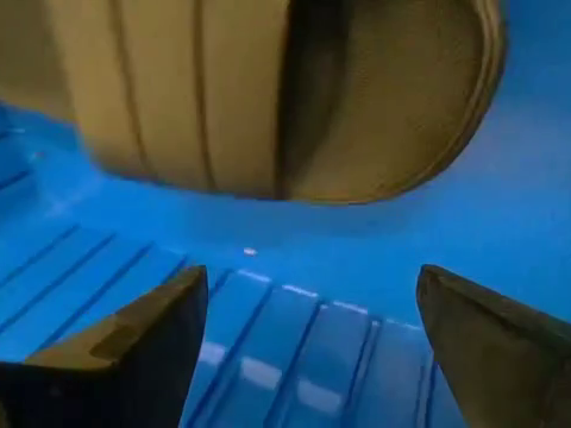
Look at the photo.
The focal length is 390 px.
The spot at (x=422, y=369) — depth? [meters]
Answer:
0.192 m
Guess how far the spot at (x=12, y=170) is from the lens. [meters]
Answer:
0.254 m
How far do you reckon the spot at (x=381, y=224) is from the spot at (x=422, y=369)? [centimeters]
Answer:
7.8 cm
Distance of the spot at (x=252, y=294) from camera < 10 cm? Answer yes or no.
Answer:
no
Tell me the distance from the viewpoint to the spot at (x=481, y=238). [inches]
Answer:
6.3 in
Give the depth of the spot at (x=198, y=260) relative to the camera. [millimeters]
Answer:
251 mm
